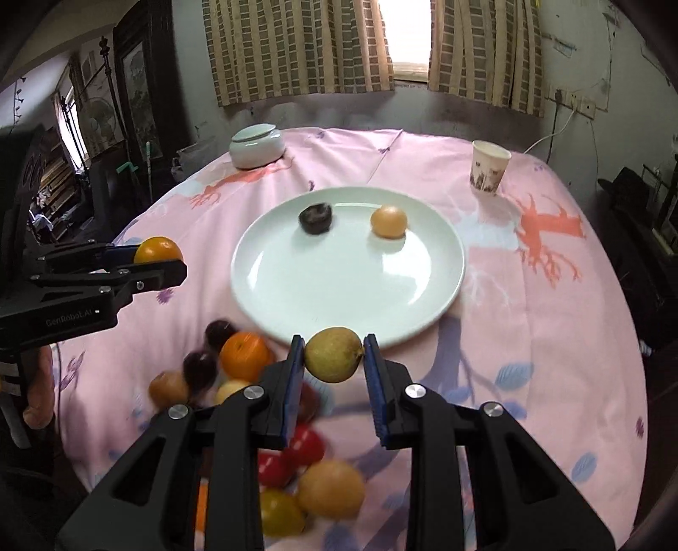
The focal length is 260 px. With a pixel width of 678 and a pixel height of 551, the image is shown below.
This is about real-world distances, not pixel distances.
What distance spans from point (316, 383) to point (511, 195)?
0.443 m

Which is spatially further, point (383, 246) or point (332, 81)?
point (332, 81)

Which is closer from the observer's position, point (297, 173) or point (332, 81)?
point (297, 173)

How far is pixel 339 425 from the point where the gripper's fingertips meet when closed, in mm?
96

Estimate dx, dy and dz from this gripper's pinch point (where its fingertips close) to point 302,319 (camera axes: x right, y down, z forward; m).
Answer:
(-0.034, 0.005, 0.121)

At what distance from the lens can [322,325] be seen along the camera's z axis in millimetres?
243

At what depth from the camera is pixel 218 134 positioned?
132.6cm

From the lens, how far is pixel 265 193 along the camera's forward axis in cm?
43.8

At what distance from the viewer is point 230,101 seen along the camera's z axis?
1.084 meters

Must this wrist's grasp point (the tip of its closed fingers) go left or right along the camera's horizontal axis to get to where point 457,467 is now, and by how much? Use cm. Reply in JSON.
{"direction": "right", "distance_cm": 2.7}

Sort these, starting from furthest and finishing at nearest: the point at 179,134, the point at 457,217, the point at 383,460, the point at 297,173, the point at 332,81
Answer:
the point at 179,134, the point at 332,81, the point at 297,173, the point at 457,217, the point at 383,460

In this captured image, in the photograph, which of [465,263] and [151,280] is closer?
[151,280]

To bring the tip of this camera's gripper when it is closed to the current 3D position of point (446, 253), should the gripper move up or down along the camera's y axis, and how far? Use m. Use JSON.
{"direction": "up", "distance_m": 0.063}

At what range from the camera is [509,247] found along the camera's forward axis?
0.287 metres

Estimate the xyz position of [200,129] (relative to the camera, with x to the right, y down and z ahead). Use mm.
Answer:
(-882, -966, 1334)

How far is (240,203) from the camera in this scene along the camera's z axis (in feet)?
1.436

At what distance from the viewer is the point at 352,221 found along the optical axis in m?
0.349

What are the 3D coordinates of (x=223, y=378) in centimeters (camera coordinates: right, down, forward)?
(-10.4, 9.4, 21.3)

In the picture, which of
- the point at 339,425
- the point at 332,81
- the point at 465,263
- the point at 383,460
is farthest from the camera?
the point at 332,81

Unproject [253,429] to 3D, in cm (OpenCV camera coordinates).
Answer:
(-2.3, 4.3, 6.1)

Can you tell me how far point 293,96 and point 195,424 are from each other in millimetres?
1373

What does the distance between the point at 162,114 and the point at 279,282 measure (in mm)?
1669

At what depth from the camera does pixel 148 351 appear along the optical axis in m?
0.236

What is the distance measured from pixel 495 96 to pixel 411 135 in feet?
1.427

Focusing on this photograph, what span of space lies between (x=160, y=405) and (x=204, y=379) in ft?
0.172

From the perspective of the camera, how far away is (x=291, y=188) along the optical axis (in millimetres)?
452

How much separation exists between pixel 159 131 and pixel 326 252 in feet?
5.448
